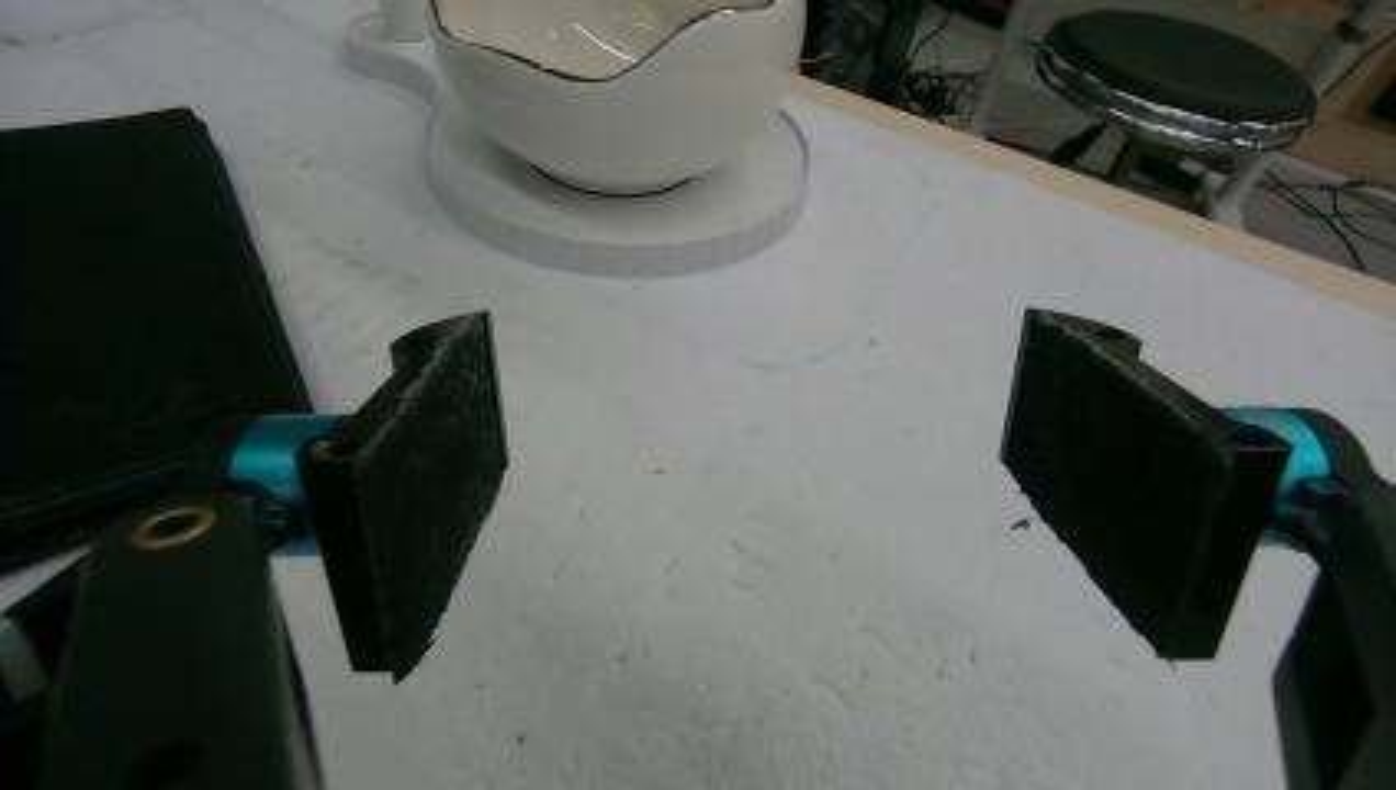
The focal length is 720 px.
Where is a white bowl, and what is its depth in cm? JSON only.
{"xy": [623, 90], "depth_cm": 22.2}
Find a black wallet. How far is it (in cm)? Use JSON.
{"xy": [143, 337], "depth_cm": 20.0}
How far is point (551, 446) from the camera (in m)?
0.210
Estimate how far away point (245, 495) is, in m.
0.079
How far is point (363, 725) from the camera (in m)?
0.153
